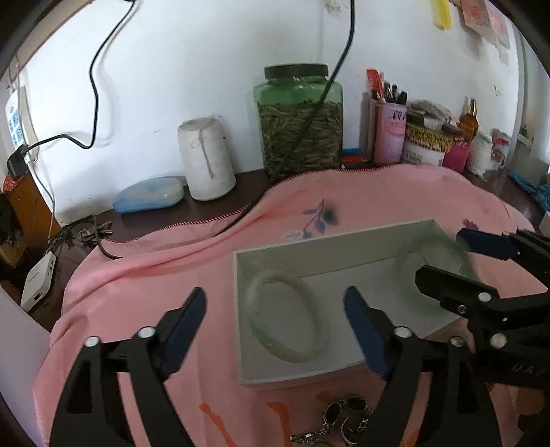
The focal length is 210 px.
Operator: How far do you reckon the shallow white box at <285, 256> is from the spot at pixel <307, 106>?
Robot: 18.6 cm
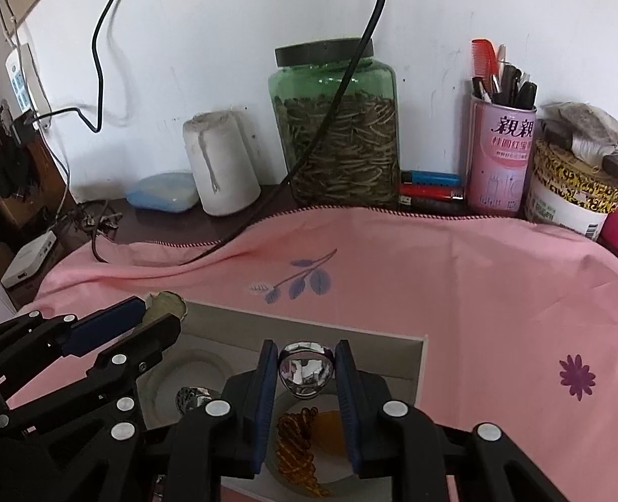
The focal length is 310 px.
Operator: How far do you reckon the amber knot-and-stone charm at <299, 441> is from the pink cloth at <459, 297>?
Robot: 15.0 cm
